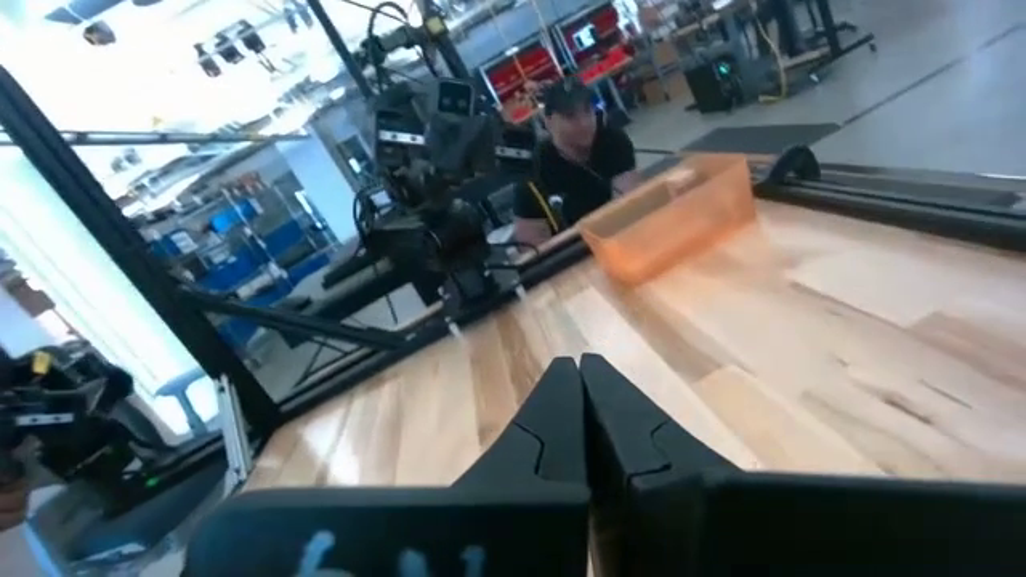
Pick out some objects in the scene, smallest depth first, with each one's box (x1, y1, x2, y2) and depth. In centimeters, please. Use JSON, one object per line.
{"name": "orange plastic bin", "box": [577, 154, 755, 285], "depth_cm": 57.5}
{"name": "black floor mat", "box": [683, 123, 840, 154], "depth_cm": 390.3}
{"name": "computer monitor", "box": [571, 22, 598, 51], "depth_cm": 495.2}
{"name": "cardboard box", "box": [652, 40, 680, 67], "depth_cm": 515.8}
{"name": "black computer tower", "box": [685, 54, 742, 114], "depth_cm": 523.8}

